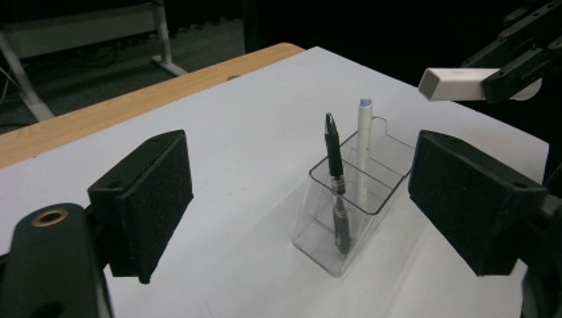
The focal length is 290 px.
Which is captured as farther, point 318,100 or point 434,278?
point 318,100

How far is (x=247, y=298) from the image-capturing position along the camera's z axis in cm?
25.5

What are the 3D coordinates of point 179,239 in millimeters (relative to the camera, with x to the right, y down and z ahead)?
(-102, 81, 290)

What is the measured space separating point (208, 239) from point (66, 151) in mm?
228

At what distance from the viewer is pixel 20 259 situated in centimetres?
5.3

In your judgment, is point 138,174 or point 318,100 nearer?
point 138,174

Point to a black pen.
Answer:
[336, 182]

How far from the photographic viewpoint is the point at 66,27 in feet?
4.701

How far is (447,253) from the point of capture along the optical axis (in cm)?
31.1

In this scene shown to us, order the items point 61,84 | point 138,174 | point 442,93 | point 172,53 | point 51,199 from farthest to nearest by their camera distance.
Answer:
point 172,53
point 61,84
point 51,199
point 442,93
point 138,174

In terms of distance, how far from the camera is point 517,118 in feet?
2.550

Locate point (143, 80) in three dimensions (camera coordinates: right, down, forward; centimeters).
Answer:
(-87.2, -50.5, 182.2)

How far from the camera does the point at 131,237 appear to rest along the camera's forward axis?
7.1 cm

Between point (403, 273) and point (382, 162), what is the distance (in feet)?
0.388

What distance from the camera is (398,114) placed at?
1.677 ft

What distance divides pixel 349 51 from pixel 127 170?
1.175 m

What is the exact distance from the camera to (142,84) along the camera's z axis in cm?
178.4

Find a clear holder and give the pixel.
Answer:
[345,219]

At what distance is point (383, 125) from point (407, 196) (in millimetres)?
115
